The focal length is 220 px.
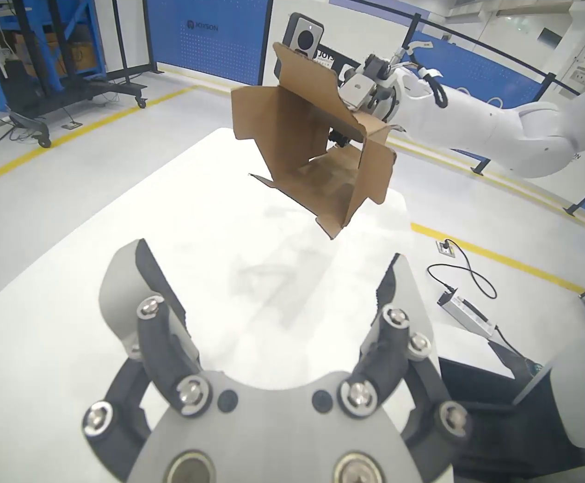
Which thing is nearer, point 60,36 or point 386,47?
point 60,36

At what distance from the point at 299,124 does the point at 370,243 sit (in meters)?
0.335

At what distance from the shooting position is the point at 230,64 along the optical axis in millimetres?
2576

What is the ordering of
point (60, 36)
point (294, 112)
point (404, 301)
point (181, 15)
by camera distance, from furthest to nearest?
point (181, 15)
point (60, 36)
point (294, 112)
point (404, 301)

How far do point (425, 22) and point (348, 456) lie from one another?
10.545ft

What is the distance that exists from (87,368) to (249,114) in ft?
0.974

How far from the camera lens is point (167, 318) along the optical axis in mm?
70

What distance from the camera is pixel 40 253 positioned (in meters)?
0.835

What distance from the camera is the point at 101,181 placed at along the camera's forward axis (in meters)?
1.217

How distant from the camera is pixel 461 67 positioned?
2.175 m

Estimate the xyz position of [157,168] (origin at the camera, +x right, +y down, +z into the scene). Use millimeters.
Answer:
(-906, -491, 1419)

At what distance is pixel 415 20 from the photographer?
6.493ft

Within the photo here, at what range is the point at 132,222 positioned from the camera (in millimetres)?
347

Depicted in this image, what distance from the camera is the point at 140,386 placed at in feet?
0.222

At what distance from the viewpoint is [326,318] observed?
32.9cm

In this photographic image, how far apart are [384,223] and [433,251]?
125.7 cm

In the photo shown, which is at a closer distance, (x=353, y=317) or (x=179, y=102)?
(x=353, y=317)

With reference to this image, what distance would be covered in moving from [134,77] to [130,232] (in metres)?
3.426

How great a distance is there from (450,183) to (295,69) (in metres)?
2.893

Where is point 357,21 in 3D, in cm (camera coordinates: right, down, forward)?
(63.9, -215.2, 209.3)

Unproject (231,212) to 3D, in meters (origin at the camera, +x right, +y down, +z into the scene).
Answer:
(-0.118, -0.057, 0.428)

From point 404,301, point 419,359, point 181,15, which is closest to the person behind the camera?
point 419,359

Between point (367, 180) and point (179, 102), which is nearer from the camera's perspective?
point (367, 180)
